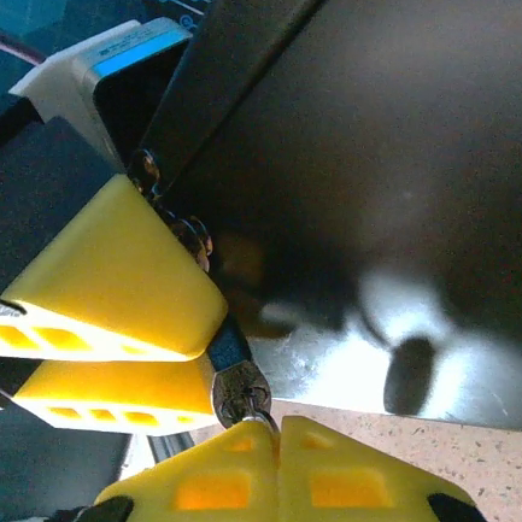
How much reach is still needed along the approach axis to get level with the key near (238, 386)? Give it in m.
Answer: Approximately 0.011 meters.
